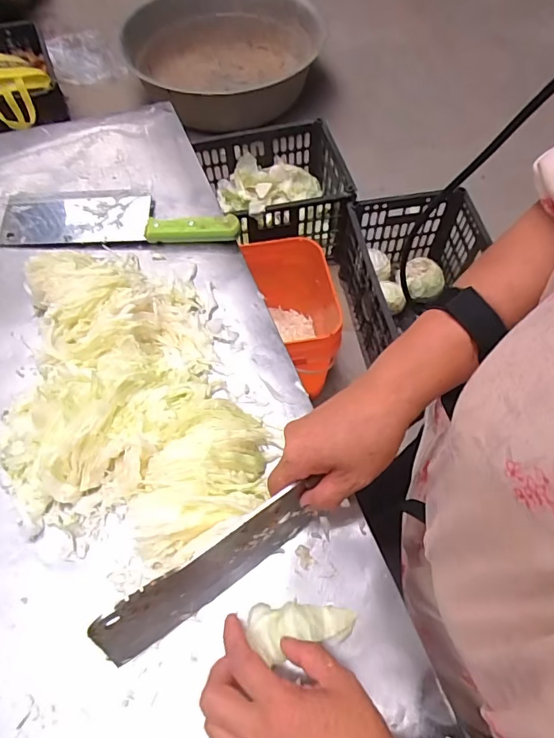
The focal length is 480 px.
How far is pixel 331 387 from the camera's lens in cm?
135.3

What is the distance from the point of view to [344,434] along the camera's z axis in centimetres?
33.3

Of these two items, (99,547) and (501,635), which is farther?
(99,547)

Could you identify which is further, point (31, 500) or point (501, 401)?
point (31, 500)

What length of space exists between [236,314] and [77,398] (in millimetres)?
194

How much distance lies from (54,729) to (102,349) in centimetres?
31.5

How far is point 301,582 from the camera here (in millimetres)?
408

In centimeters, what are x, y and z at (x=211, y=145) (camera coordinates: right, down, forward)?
(-19.6, -66.6, 147.2)

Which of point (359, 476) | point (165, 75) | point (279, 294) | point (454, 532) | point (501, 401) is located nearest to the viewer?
point (501, 401)

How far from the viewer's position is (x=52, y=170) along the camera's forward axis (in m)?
0.646

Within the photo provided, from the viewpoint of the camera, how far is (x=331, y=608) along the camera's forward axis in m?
0.397

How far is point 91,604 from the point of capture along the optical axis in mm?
404

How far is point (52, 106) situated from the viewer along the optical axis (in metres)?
1.724

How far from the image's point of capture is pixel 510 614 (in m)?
0.240

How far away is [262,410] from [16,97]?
1725 mm

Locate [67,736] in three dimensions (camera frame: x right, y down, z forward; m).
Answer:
(-0.160, 0.281, 0.359)

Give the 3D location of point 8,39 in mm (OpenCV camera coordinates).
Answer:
(-1000, -1227, 1864)

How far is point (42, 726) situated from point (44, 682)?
0.030 m

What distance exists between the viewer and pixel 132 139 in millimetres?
678

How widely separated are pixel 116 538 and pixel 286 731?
0.706ft

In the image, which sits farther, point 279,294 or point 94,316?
point 279,294

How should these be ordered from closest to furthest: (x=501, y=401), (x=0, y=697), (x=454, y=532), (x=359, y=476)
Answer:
1. (x=501, y=401)
2. (x=454, y=532)
3. (x=359, y=476)
4. (x=0, y=697)

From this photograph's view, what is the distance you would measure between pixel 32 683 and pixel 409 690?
0.300 metres
